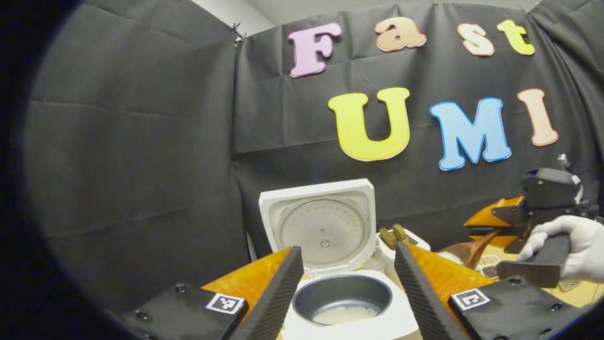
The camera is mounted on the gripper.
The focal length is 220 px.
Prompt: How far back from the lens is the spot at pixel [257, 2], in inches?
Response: Roughly 72.2 in.

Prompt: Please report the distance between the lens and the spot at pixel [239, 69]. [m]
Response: 1.074 m or so.

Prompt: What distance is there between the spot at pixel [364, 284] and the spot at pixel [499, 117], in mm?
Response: That's roughly 922 mm.

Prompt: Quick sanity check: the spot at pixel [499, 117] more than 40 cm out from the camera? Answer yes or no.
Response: yes

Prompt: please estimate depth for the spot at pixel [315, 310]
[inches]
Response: Maybe 17.7 in.

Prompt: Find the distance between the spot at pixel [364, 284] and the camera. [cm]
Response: The camera is 46.1 cm from the spot at pixel [364, 284].

